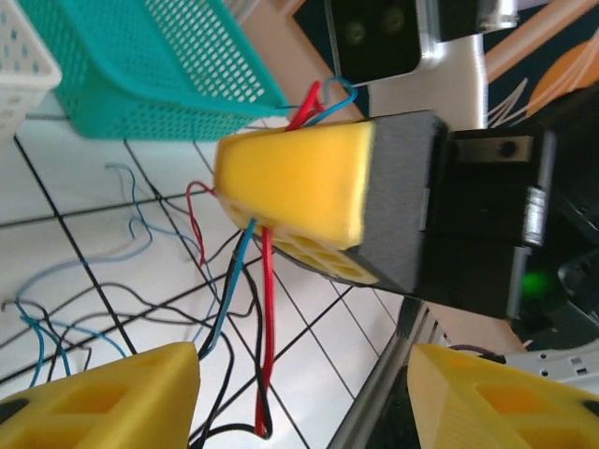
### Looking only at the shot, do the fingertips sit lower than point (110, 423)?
no

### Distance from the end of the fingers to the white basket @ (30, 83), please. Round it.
approximately 0.26 m

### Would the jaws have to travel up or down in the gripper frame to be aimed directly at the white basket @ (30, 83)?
up

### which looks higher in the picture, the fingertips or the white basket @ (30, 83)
the white basket @ (30, 83)

